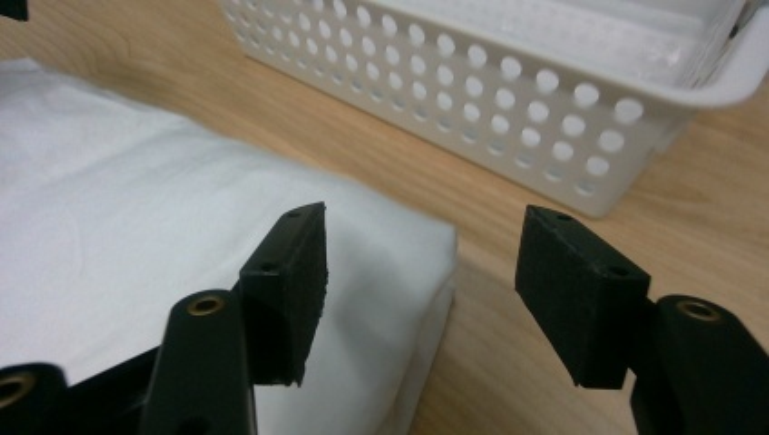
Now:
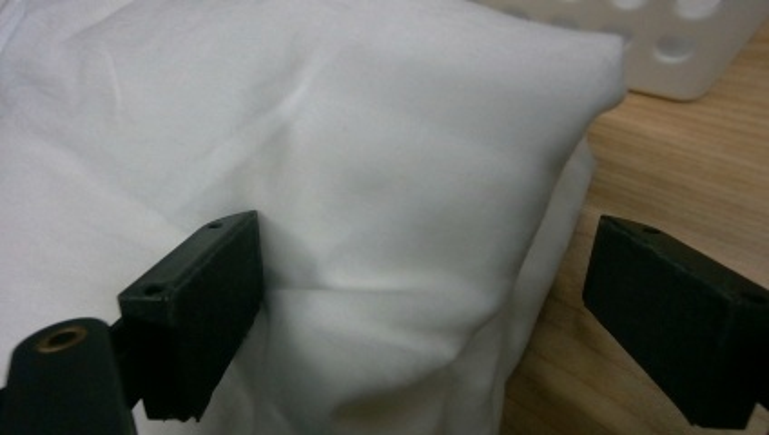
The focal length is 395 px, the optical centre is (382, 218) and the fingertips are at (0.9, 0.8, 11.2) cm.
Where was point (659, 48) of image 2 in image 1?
[579, 185]
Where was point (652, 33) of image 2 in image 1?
[575, 177]
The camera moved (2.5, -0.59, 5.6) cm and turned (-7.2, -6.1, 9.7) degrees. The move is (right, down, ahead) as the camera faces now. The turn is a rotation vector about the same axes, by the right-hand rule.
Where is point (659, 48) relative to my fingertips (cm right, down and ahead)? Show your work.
Match in image 1: (579, 185)
Lens distortion: small
Without the rotation = (579, 185) rotated by (7.2, 6.1, -9.7) degrees = (627, 91)
Shift in y = 91 - 48 = 43 px
Pixels from centre = 91 - 218 = -127 px
Depth = (focal length * move down - pixels from centre * move ahead) / shift = (395 * (-0.59) - (-127) * 5.6) / 43 = (-233.05 - (-711.2)) / 43 = 478.15 / 43 = 11.1 cm
Right of the camera ≈ 7.9 cm
Down from the camera ≈ -4.9 cm
From the fingertips = (right, down, depth) - fingertips = (7.9, -4.9, 11.1) - (0.9, 0.8, 11.2) = (7.0, -5.7, -0.1) cm
If I closed now, would that point be between the fingertips? no
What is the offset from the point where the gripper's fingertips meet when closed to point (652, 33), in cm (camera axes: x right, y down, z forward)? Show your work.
Match in image 1: (575, 177)
Lens distortion: small
Without the rotation = (575, 177) rotated by (7.2, 6.1, -9.7) degrees = (621, 83)
Shift in y = 83 - 33 = 50 px
Pixels from centre = 83 - 218 = -135 px
Depth = (focal length * move down - pixels from centre * move ahead) / shift = (395 * (-0.59) - (-135) * 5.6) / 50 = (-233.05 - (-756)) / 50 = 522.95 / 50 = 10.5 cm
Right of the camera = (x - centre x) * depth / focal length = (652 - 382) * 10.5 / 395 = 7.2 cm
Down from the camera = (y - centre y) * depth / focal length = (33 - 218) * 10.5 / 395 = -4.9 cm
From the fingertips = (right, down, depth) - fingertips = (7.2, -4.9, 10.5) - (0.9, 0.8, 11.2) = (6.3, -5.7, -0.7) cm
If I closed now, would that point be between the fingertips? no
